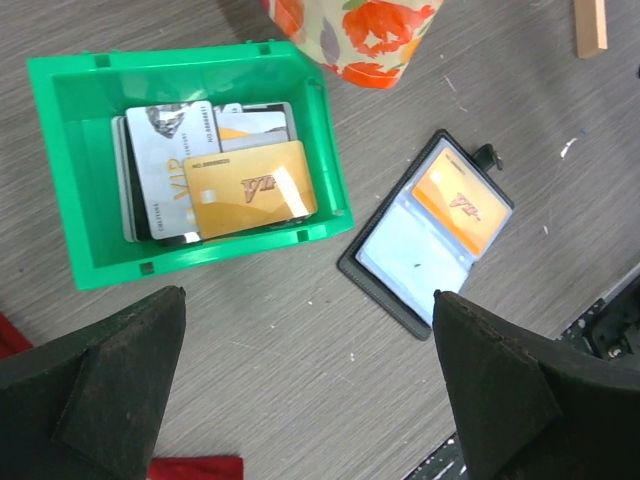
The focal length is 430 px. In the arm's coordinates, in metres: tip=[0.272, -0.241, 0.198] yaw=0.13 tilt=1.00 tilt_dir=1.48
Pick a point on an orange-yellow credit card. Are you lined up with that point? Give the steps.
Orange-yellow credit card: at (251, 192)
Where the gripper would land if lowered straight down: (230, 287)
Error right in the image ≈ 0.009 m
Error up in the image ≈ 0.065 m
Image right, in the arm's axes = (cos(yaw), sin(yaw)) = (cos(0.13), sin(0.13)) = (0.992, 0.130)
Image up, in the arm's axes = (-sin(yaw), cos(yaw)) = (-0.130, 0.992)
Move = error right × image right + error up × image up = 0.009 × (0.992, 0.130) + 0.065 × (-0.130, 0.992) = (0.000, 0.066) m
Goal = tip + move = (0.272, -0.241) + (0.000, 0.066) = (0.272, -0.175) m
Length of the move = √(0.000² + 0.066²) = 0.066 m
Lined up (within 0.02 m)? 0.066 ≥ 0.02, so no
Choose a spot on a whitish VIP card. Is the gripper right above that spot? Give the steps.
Whitish VIP card: at (172, 129)
Where the gripper would land if lowered straight down: (230, 287)
Error right in the image ≈ -0.044 m
Error up in the image ≈ 0.103 m
Image right, in the arm's axes = (cos(yaw), sin(yaw)) = (cos(0.13), sin(0.13)) = (0.992, 0.130)
Image up, in the arm's axes = (-sin(yaw), cos(yaw)) = (-0.130, 0.992)
Move = error right × image right + error up × image up = -0.044 × (0.992, 0.130) + 0.103 × (-0.130, 0.992) = (-0.057, 0.096) m
Goal = tip + move = (0.272, -0.241) + (-0.057, 0.096) = (0.215, -0.145) m
Length of the move = √((-0.057)² + 0.096²) = 0.112 m
Lined up (within 0.02 m)? 0.112 ≥ 0.02, so no
